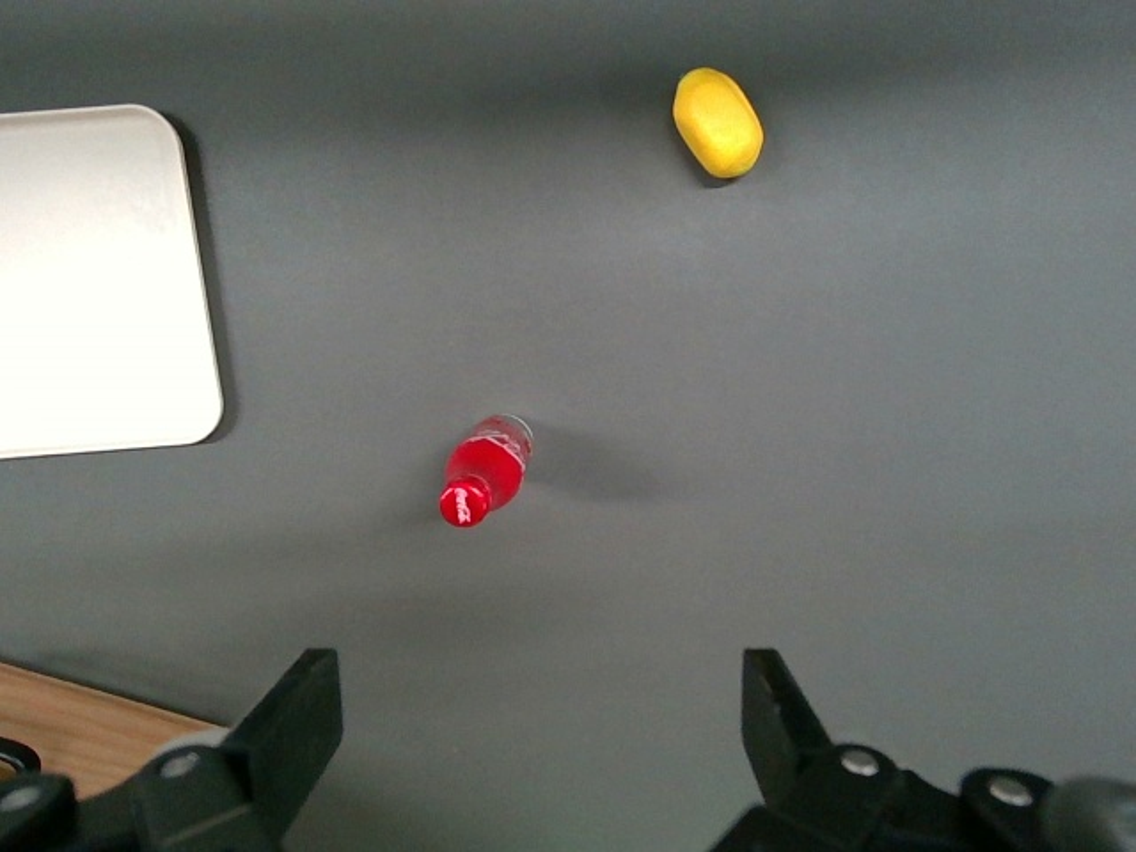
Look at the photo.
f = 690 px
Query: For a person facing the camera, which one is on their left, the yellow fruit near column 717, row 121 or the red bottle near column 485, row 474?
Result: The yellow fruit
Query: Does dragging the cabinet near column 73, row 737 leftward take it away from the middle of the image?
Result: Yes
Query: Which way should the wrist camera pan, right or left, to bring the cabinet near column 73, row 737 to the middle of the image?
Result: Left
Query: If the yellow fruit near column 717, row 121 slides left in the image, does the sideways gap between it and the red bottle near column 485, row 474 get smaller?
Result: Yes
